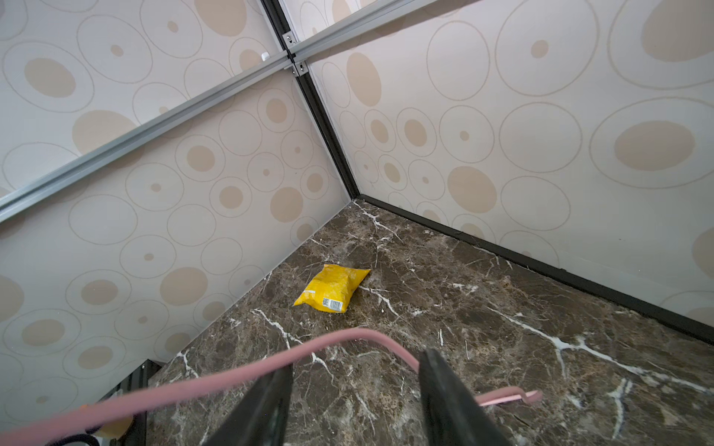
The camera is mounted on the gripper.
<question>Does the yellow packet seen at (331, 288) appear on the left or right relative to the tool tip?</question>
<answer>Left.</answer>
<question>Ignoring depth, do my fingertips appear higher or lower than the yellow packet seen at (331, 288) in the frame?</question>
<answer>Lower.</answer>
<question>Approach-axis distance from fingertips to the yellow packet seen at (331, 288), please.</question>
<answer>About 335mm.</answer>
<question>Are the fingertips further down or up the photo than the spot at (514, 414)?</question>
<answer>Up.</answer>
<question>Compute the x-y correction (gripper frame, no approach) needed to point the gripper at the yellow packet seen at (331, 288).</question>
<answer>48mm left, 258mm down.</answer>
